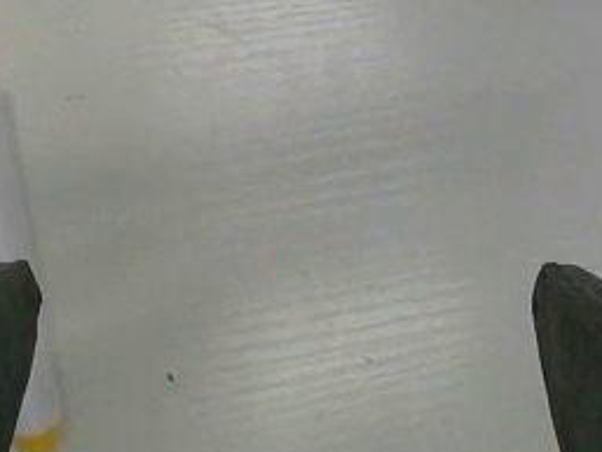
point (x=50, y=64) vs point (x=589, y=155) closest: Point (x=50, y=64)
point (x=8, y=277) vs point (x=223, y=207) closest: Point (x=8, y=277)
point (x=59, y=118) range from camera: 235 millimeters
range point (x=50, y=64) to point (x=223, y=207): 59 millimeters
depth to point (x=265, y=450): 260 millimeters
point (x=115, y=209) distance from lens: 242 millimeters
